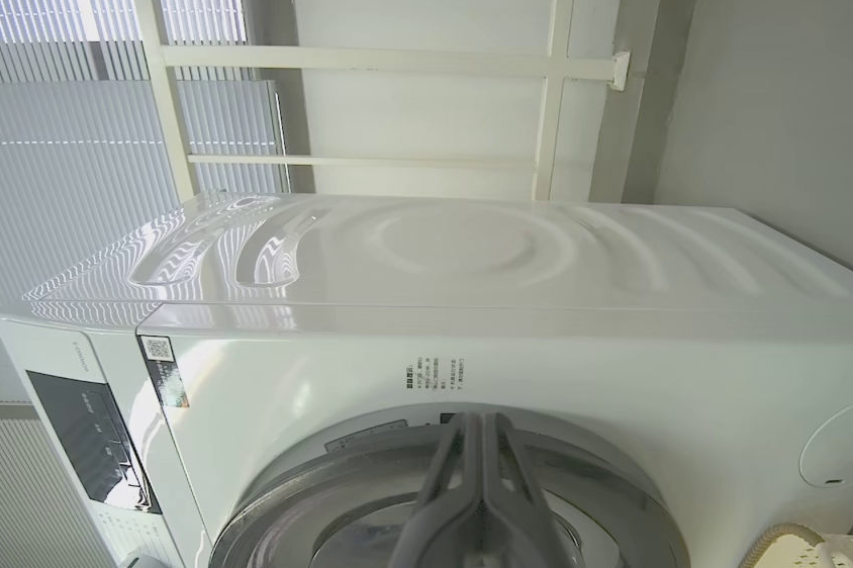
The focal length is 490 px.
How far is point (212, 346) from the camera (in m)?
0.359
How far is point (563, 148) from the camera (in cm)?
105.9
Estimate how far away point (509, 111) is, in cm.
101.7
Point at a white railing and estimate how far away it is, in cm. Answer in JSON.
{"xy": [550, 66], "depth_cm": 93.6}
